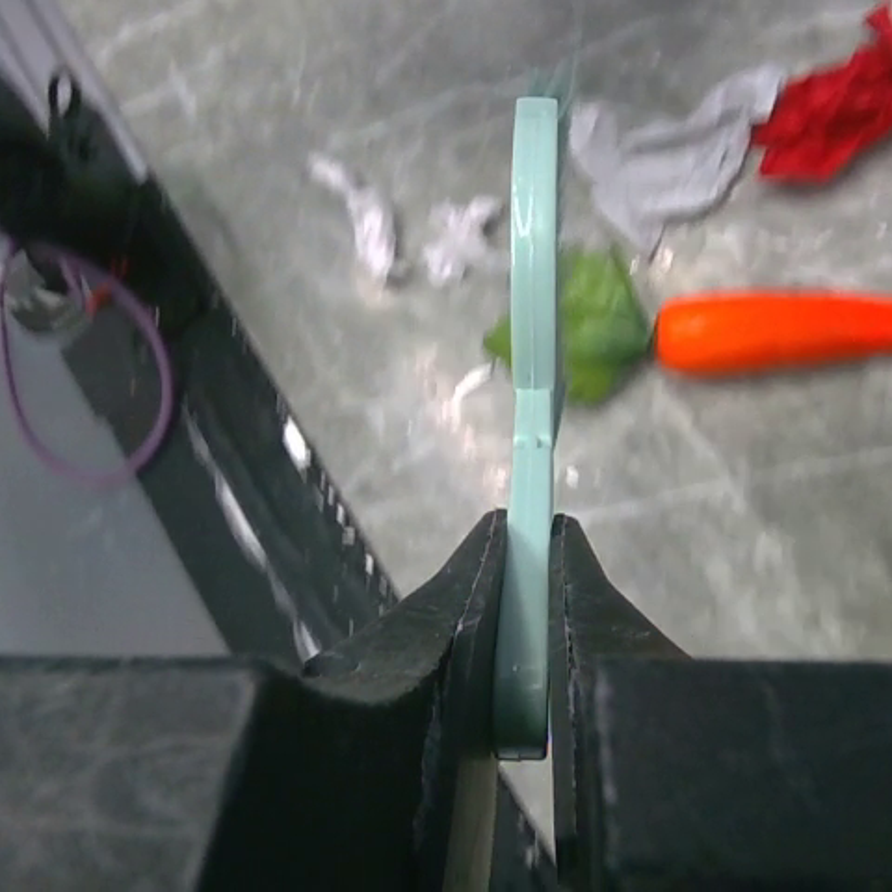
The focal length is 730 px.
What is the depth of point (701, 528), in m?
0.421
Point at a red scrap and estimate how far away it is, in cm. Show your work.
Location: (846, 106)
Opposite edges: (813, 72), (874, 143)
Size in the image = √((874 - 813)² + (143 - 72)²) = 94 px
Actual size ≈ 5.4 cm
Distance from the camera = focal length × actual size / size in the image = 730 × 5.4 / 94 = 41.9 cm
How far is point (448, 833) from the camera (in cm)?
6.5
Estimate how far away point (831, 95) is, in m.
0.388
